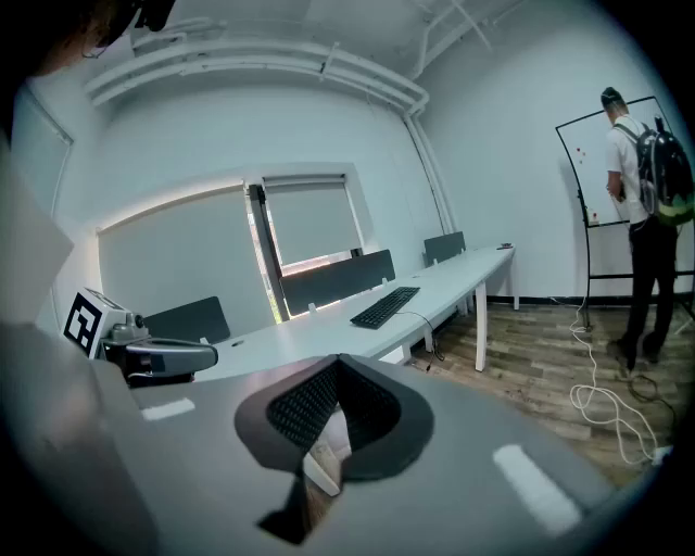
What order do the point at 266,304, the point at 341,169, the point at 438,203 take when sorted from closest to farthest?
1. the point at 266,304
2. the point at 341,169
3. the point at 438,203

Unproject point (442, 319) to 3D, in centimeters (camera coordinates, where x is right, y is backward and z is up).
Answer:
(109.5, -168.9, -50.5)

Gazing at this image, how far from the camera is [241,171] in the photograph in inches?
33.45

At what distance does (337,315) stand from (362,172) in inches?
45.52

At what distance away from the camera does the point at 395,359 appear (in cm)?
129.6

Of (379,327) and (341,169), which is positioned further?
(341,169)

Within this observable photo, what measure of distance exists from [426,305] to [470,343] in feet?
3.767

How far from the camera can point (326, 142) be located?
3.570 feet

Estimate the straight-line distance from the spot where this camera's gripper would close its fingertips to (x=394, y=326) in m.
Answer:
0.463

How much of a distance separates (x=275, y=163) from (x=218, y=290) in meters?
0.888

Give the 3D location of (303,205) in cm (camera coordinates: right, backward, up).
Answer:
(-33.5, -119.1, 54.2)

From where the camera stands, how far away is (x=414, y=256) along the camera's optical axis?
1.435 meters

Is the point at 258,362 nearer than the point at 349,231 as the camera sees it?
Yes

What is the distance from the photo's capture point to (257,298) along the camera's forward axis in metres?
0.953

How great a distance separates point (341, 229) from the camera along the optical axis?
133.6 centimetres

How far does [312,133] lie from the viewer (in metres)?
1.038

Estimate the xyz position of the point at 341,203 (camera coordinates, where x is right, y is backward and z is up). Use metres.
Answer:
(-0.046, -1.347, 0.624)

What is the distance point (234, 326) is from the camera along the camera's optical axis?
868 mm

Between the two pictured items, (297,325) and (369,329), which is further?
(297,325)

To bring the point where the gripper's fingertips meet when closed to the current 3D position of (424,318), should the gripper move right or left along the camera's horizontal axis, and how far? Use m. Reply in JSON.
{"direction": "right", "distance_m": 0.272}

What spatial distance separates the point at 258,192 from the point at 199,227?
19.64 inches

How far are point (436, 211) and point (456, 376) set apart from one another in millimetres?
1676

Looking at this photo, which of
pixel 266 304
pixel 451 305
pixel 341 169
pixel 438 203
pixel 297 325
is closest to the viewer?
pixel 451 305

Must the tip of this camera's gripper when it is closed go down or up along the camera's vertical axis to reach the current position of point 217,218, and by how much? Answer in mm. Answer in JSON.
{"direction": "up", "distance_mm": 413}

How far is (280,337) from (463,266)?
1243 millimetres

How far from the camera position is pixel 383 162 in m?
1.355

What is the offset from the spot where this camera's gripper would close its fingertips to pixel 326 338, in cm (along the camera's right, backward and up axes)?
(-6.6, -45.3, -17.0)
